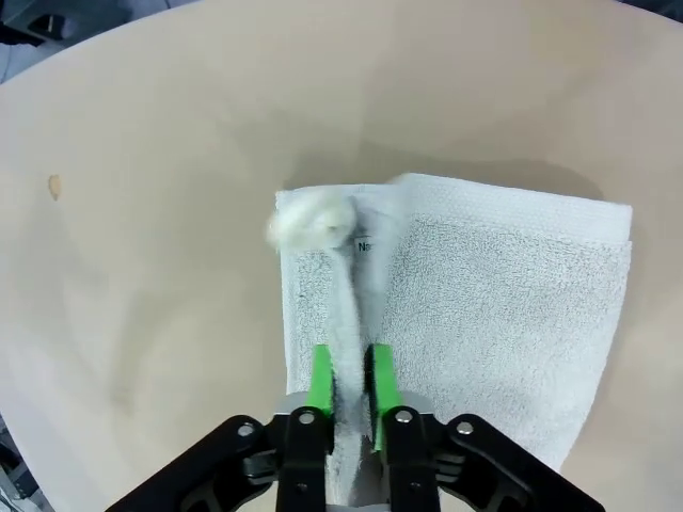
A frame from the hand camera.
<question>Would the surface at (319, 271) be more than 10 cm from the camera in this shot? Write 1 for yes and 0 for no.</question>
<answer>1</answer>
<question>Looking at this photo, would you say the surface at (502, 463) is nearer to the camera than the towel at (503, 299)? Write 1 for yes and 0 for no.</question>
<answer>1</answer>
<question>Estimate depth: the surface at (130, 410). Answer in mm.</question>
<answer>269 mm.</answer>
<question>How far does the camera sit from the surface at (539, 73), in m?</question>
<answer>0.157 m.</answer>
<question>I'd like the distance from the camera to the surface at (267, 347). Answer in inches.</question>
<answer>8.8 in.</answer>
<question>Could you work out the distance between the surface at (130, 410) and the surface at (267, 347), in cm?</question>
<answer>15.4 cm.</answer>
